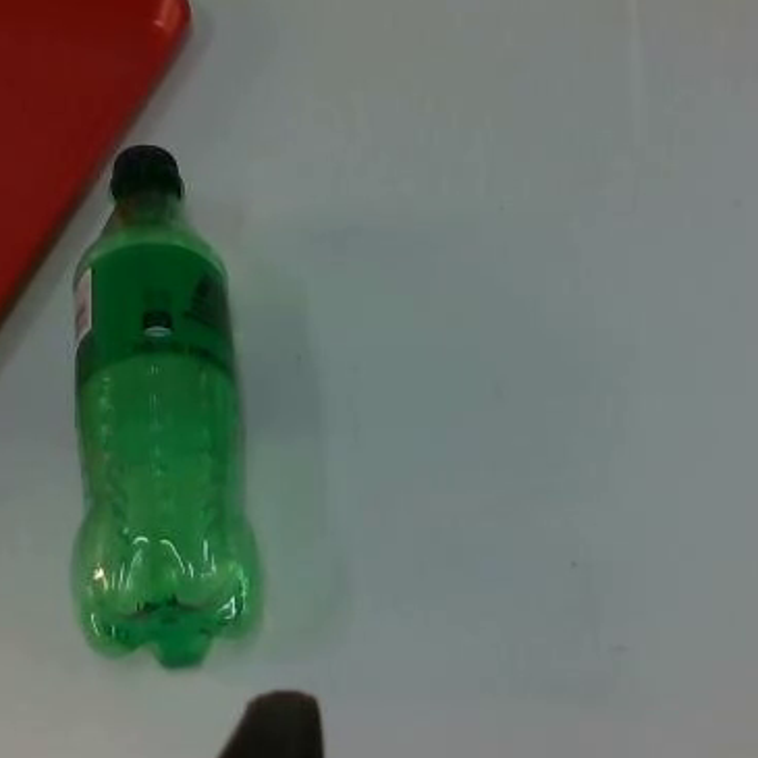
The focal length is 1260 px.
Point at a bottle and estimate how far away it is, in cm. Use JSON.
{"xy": [165, 570], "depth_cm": 41.8}
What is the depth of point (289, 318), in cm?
54.3
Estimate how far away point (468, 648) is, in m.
0.438
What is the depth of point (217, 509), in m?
0.435
